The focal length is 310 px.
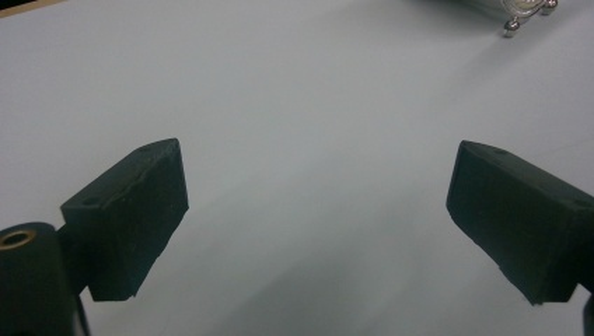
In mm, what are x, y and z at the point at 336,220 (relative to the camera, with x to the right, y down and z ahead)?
(18, 24, 140)

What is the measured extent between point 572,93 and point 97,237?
0.26m

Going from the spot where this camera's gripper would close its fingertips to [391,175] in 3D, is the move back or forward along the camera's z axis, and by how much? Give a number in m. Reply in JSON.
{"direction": "forward", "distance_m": 0.048}

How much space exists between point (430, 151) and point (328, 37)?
0.14m

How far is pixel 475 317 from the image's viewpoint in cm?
11.1

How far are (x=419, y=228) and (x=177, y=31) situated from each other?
0.859 feet

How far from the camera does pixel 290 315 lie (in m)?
0.11

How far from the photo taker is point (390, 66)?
0.22 m

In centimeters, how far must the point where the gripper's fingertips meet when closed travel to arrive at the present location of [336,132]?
7.5

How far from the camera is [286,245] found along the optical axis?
5.21 inches

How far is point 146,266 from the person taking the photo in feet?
0.24

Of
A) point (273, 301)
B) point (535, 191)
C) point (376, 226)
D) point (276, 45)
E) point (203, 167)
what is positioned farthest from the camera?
point (276, 45)

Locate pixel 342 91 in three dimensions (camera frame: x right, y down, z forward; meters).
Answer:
(0.030, -0.051, 0.204)

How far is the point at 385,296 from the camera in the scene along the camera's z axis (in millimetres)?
117

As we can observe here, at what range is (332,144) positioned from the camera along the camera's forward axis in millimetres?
172

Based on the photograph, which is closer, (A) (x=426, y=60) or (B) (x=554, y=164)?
(B) (x=554, y=164)

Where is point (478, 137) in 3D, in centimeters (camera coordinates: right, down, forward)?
(10.2, -1.7, 17.1)

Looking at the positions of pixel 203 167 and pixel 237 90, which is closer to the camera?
pixel 203 167

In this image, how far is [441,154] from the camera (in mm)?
164

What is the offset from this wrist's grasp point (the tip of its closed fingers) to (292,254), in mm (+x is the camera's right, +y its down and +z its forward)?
(-7, 41, 22)

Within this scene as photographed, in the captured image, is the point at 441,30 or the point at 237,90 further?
the point at 441,30

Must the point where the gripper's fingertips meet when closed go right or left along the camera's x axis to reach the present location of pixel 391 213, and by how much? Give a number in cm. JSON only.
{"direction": "right", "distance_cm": 3.9}

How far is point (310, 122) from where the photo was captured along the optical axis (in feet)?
0.61

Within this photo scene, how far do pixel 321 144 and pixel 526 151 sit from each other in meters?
0.11

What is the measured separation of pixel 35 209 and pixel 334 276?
149mm

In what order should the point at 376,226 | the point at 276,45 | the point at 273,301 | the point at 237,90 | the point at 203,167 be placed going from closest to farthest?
1. the point at 273,301
2. the point at 376,226
3. the point at 203,167
4. the point at 237,90
5. the point at 276,45

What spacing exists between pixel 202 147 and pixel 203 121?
24mm
